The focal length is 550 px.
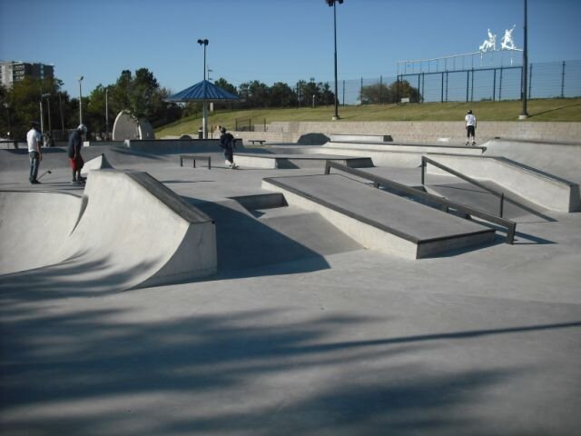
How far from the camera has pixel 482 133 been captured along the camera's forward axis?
2972 centimetres

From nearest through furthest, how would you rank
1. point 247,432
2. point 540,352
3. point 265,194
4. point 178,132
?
1. point 247,432
2. point 540,352
3. point 265,194
4. point 178,132

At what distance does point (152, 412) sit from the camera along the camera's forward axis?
3.58 m

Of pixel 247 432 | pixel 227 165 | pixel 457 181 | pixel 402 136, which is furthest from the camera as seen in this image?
pixel 402 136

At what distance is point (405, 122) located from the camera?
3462 cm

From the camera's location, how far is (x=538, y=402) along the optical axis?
3.79m

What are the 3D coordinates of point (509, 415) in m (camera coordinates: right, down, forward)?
(1.45, 1.30, 3.61)

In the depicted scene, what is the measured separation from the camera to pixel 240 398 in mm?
3822

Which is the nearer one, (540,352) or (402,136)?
(540,352)

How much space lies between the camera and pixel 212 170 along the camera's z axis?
52.9 feet

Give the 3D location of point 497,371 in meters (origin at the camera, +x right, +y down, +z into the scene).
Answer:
(1.63, 1.21, 4.30)

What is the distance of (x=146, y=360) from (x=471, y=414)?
2514mm

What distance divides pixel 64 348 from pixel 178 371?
113 cm

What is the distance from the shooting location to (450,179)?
590 inches

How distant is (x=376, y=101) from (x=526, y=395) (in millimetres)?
56174

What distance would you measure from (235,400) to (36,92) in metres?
73.9

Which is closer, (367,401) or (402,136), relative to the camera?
(367,401)

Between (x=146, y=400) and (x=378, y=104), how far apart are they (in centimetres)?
4738

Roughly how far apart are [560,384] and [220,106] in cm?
7450

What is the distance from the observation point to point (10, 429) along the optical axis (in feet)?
11.0

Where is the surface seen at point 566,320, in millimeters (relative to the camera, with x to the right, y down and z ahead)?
(2811, 1042, 5582)

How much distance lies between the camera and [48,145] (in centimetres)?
2517
